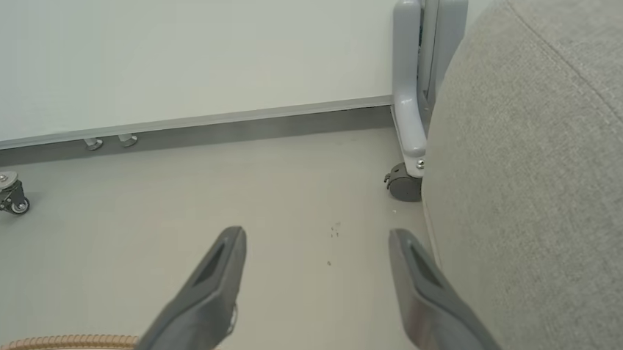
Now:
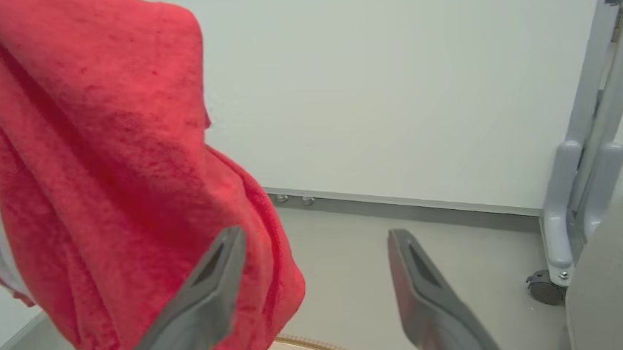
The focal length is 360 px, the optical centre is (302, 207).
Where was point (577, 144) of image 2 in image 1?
[414, 1]
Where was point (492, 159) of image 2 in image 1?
[325, 40]
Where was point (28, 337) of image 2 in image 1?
out of view
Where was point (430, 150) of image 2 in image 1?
[251, 41]
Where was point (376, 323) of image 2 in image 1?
hidden
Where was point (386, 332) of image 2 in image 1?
hidden
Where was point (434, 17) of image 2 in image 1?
out of view
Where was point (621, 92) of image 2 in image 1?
out of view
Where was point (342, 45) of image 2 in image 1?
out of view
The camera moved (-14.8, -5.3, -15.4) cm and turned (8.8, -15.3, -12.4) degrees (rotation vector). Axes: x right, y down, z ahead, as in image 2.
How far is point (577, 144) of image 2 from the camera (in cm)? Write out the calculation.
Same point in image 1: (414, 1)
Lens distortion: small
Without the rotation = (414, 1) rotated by (-8.8, 15.3, 12.4) degrees = (560, 86)
Disparity in y = 86 - 144 = -58 px
Pixels from centre = 86 - 207 = -121 px
Depth = (focal length * move down - pixels from centre * move ahead) / disparity = (360 * (-5.3) - (-121) * (-15.4)) / (-58) = (-1908 - 1863.4) / (-58) = -3771.4 / (-58) = 65.0 cm
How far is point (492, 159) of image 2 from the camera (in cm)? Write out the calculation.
Same point in image 1: (325, 40)
Lens distortion: small
Without the rotation = (325, 40) rotated by (-8.8, 15.3, 12.4) degrees = (452, 114)
Disparity in y = 114 - 159 = -45 px
Pixels from centre = 114 - 207 = -93 px
Depth = (focal length * move down - pixels from centre * move ahead) / disparity = (360 * (-5.3) - (-93) * (-15.4)) / (-45) = (-1908 - 1432.2) / (-45) = -3340.2 / (-45) = 74.2 cm
